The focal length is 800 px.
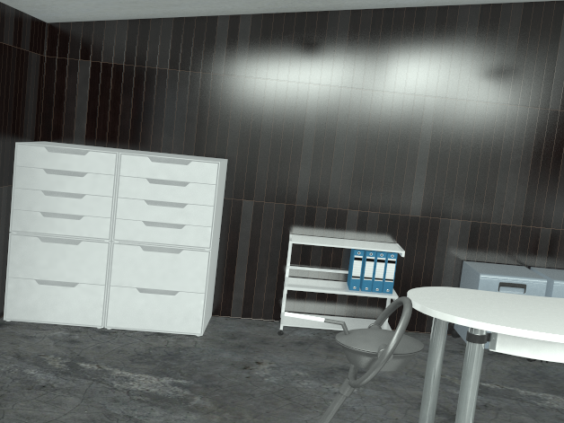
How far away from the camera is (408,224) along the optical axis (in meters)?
5.83

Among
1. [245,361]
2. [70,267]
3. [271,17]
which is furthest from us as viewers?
[271,17]

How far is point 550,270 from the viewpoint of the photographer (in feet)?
18.7

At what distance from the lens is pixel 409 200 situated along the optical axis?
19.1ft

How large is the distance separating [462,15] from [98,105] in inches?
106

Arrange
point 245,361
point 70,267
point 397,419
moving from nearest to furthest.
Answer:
point 397,419 < point 245,361 < point 70,267

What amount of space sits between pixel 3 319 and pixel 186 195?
147 cm

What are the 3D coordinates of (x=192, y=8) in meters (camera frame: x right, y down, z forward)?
(-0.59, -1.34, 5.37)

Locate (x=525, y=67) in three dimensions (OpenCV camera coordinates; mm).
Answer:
(1777, -1050, 5697)

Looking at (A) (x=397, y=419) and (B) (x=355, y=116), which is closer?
(A) (x=397, y=419)

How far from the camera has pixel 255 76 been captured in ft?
18.8

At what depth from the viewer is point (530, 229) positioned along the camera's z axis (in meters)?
5.82

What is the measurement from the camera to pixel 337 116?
5754mm

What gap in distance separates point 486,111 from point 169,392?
3.07 m

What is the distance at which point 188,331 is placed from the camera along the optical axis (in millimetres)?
5354

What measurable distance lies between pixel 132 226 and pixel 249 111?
1203 mm

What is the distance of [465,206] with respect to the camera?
580 cm

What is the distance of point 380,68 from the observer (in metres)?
5.72

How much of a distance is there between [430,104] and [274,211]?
1.38 m

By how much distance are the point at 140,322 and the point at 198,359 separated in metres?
0.69

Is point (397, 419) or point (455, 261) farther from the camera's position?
point (455, 261)

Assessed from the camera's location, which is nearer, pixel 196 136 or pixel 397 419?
pixel 397 419

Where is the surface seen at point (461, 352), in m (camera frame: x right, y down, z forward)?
(1.25, 0.99, 5.47)
